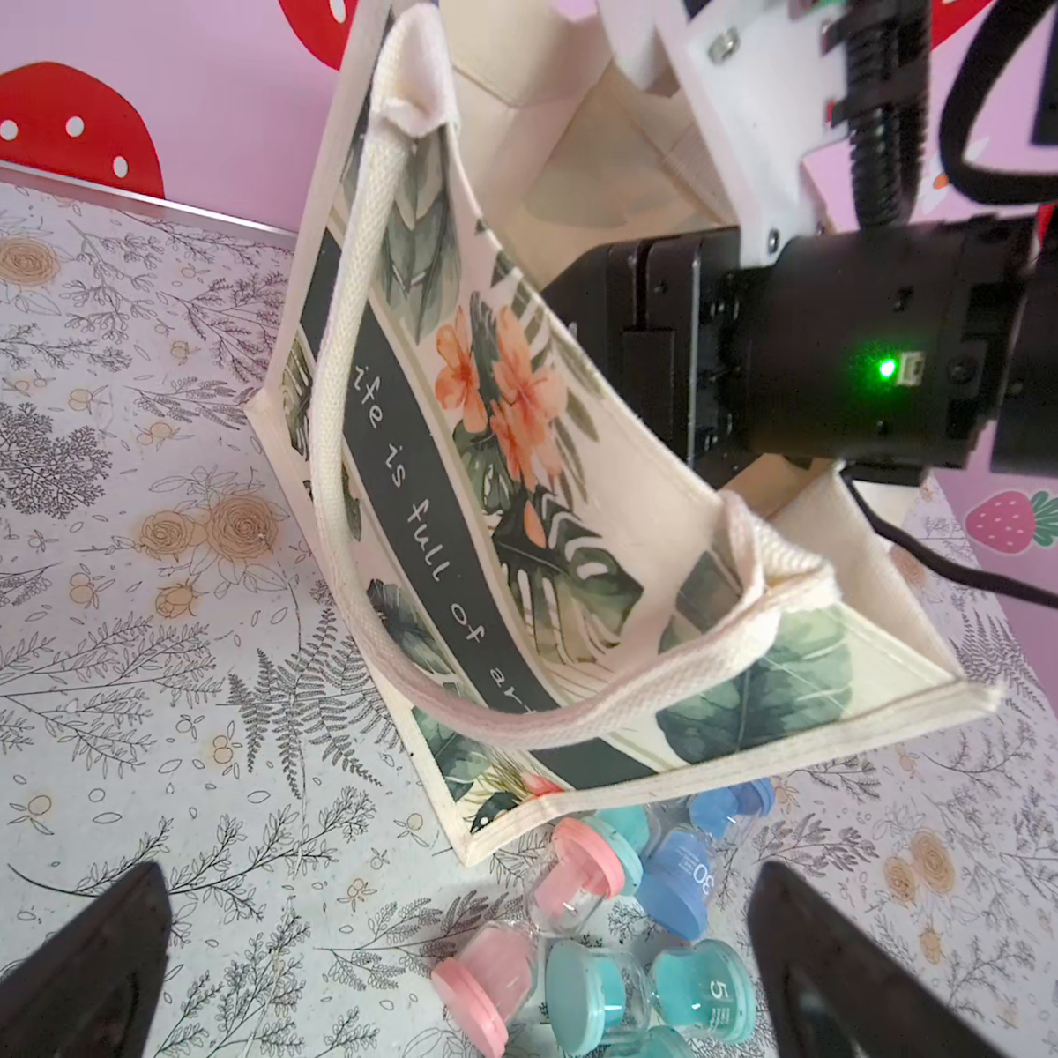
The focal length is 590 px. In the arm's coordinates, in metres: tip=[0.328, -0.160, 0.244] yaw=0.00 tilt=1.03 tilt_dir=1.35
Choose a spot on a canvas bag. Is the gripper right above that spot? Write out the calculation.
Canvas bag: pixel (558, 476)
Spot straight below the gripper: (305, 904)
Offset right in the image ≈ 0.028 m
Offset up in the image ≈ 0.088 m
Image right, in the arm's axes = (cos(yaw), sin(yaw)) = (cos(0.00), sin(0.00)) = (1.000, 0.000)
Image up, in the arm's axes = (-sin(yaw), cos(yaw)) = (0.000, 1.000)
Move = offset right * image right + offset up * image up = 0.028 * (1.000, 0.000) + 0.088 * (0.000, 1.000) = (0.028, 0.088) m
Target = tip + move = (0.328, -0.160) + (0.028, 0.088) = (0.356, -0.072) m
Distance to move = sqrt(0.028^2 + 0.088^2) = 0.092 m
Lined up (within 0.02 m)? 0.092 >= 0.02, so no
